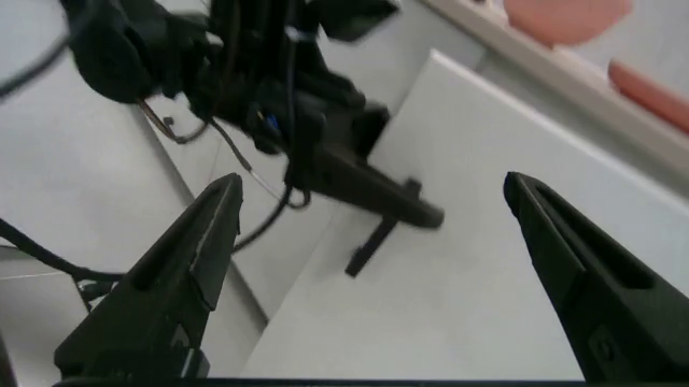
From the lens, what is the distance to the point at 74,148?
1.000 metres

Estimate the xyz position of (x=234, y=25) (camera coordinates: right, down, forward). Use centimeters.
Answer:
(-6.5, -9.9, 21.3)

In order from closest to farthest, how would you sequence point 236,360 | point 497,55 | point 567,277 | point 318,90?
1. point 567,277
2. point 318,90
3. point 497,55
4. point 236,360

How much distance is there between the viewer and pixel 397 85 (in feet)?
1.459

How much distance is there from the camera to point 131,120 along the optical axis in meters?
1.175

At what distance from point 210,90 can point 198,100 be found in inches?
0.59

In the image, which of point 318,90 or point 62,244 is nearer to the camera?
point 318,90

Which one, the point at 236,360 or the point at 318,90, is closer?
the point at 318,90

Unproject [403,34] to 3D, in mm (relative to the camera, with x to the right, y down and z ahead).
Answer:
(75, -187, 427)

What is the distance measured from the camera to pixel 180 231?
9.5 centimetres

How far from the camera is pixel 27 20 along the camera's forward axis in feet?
4.237

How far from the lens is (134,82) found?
0.239 m

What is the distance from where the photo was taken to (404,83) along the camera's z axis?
438mm

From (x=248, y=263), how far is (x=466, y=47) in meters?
0.607

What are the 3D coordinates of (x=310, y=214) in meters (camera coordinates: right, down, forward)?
(-0.052, 0.043, 0.600)

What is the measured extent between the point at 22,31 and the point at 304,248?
4.548 ft

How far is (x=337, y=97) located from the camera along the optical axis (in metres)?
0.223

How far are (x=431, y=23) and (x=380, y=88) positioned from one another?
10.0 centimetres

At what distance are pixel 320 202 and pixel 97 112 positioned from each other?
97.1 cm

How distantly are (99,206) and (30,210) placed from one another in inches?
5.30

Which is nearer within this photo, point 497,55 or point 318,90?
point 318,90

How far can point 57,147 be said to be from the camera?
3.209 ft

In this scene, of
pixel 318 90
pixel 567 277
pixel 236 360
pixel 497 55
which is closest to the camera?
pixel 567 277
